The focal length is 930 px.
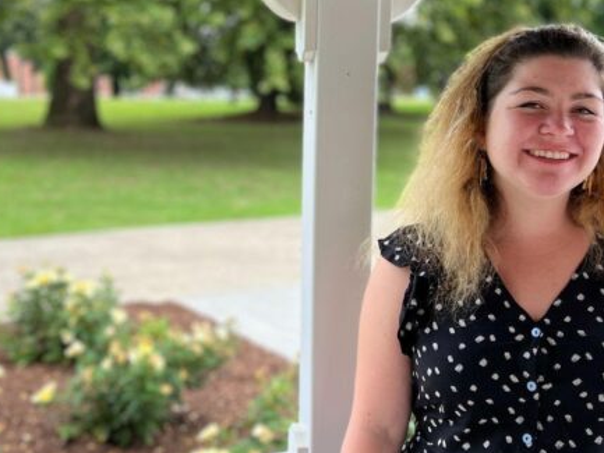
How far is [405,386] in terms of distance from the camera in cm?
123

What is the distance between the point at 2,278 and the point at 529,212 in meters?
6.15

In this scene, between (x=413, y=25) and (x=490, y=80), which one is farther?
(x=413, y=25)

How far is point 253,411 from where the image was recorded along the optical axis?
135 inches

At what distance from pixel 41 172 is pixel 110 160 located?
50.2 inches

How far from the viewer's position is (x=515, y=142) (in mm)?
1172

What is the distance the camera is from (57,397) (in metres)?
3.82

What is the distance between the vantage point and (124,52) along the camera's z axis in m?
10.2

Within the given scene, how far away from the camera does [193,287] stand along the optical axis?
6414 millimetres

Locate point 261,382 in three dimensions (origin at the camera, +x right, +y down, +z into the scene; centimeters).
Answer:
(-18, 69, 412)

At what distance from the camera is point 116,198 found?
10.9 metres

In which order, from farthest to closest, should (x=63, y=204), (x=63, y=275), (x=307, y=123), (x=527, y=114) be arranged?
(x=63, y=204) > (x=63, y=275) > (x=307, y=123) > (x=527, y=114)

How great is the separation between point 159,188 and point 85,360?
309 inches

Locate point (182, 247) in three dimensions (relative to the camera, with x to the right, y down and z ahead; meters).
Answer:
(-1.04, 0.18, 8.05)

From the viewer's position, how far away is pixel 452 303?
1172 mm

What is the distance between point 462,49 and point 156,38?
4381mm

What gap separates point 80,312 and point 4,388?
1.55ft

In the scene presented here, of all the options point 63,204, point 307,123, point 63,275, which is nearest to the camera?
point 307,123

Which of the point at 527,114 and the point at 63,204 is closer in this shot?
the point at 527,114

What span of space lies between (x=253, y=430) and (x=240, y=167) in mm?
10274

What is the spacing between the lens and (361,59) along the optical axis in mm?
1358

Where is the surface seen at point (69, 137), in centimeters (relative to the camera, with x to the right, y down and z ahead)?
(-395, -151, 1553)

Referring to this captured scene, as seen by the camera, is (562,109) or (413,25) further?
(413,25)
